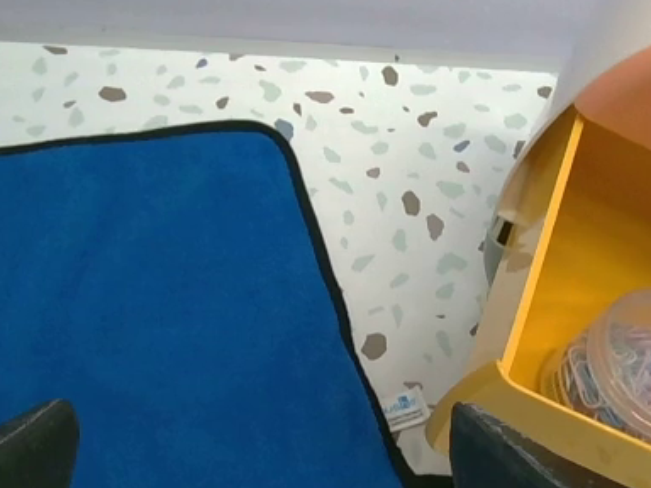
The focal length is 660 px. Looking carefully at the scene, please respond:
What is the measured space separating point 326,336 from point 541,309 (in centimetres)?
13.0

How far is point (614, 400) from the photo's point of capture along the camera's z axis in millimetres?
240

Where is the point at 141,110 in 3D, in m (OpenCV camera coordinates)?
(-0.129, -0.092, 0.467)

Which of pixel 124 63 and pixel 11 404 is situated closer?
pixel 11 404

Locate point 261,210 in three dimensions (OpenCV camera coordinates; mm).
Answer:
(-42, -21, 432)

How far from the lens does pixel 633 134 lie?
10.56 inches

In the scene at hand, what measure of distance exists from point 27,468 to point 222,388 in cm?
25.0

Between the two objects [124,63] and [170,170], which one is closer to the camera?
[170,170]

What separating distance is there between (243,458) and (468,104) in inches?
12.66

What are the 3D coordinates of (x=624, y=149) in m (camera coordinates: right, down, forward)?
(0.124, -0.039, 0.284)

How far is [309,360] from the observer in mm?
380

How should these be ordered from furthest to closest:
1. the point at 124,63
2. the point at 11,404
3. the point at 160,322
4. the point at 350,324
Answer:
1. the point at 124,63
2. the point at 350,324
3. the point at 160,322
4. the point at 11,404

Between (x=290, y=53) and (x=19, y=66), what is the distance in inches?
7.82

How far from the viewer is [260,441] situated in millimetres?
350

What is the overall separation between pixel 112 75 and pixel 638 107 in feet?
1.170

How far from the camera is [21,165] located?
0.422 metres

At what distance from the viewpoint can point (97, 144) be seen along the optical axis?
1.447 ft

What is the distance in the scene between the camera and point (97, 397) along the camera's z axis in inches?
13.68

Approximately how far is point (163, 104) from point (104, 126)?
0.045 m

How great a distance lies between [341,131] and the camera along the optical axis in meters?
0.486

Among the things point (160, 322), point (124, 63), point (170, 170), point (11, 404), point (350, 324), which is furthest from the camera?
point (124, 63)

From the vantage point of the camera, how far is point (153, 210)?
16.47 inches

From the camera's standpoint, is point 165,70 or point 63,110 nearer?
point 63,110
